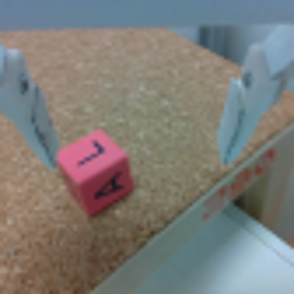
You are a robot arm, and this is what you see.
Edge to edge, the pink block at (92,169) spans 4.0 centimeters.
